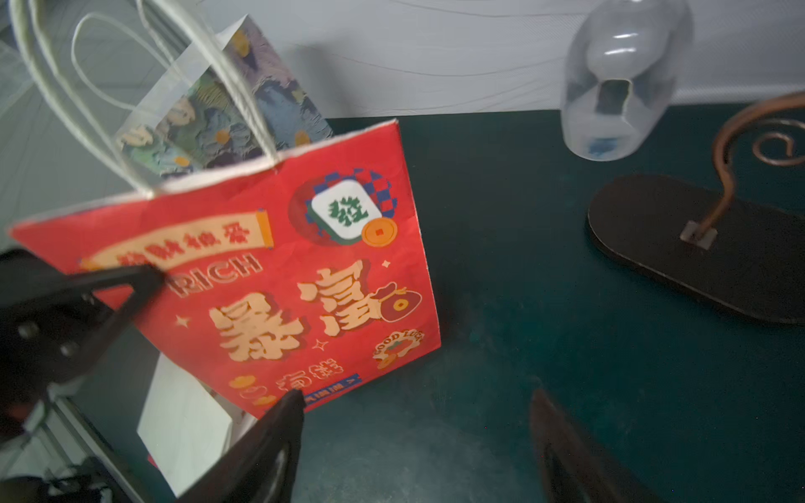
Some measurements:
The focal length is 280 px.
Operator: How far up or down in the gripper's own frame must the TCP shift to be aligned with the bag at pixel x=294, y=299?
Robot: down by 5 centimeters
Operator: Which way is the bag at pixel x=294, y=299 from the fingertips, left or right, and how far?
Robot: left by 10 centimeters
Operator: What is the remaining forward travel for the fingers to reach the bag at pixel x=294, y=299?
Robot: around 12 centimeters
